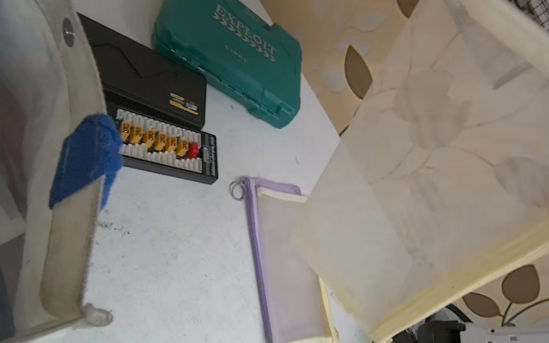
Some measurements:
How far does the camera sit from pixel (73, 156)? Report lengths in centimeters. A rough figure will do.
18cm
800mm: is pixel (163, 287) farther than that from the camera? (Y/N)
N
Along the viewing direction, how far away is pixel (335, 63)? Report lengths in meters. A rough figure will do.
0.77m
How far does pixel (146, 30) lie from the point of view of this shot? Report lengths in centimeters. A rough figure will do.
53cm
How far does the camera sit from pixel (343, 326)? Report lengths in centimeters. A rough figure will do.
52cm
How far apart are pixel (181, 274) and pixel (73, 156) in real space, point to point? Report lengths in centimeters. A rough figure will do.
26cm
